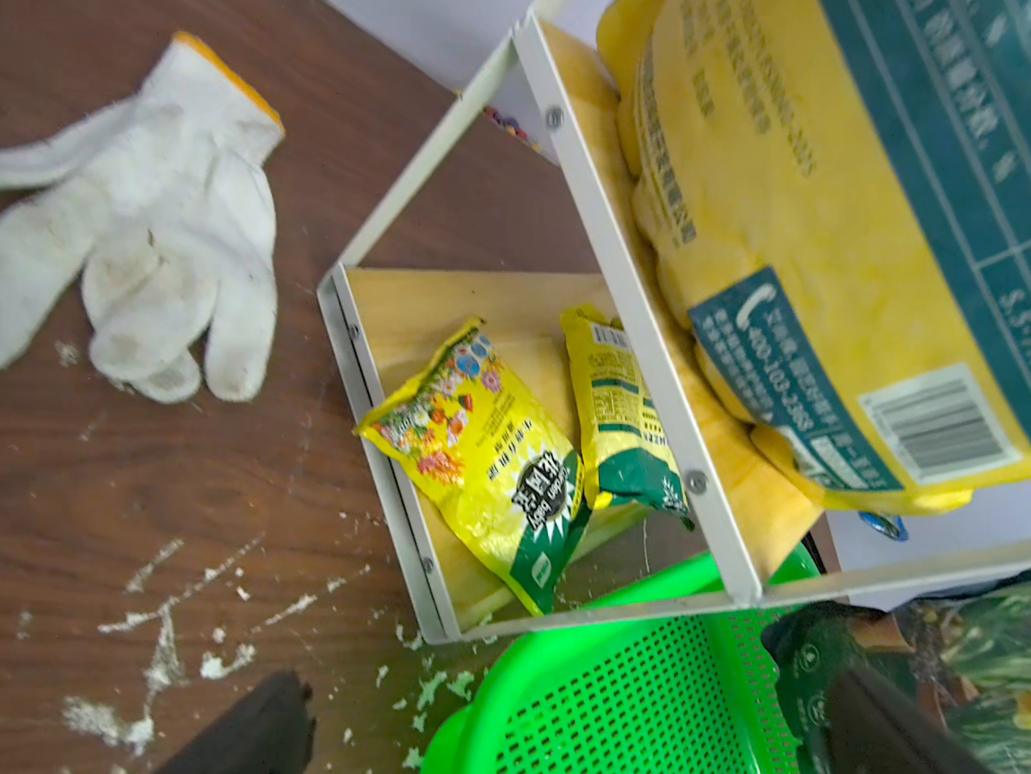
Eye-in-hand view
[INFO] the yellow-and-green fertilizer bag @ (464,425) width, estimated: 88 mm
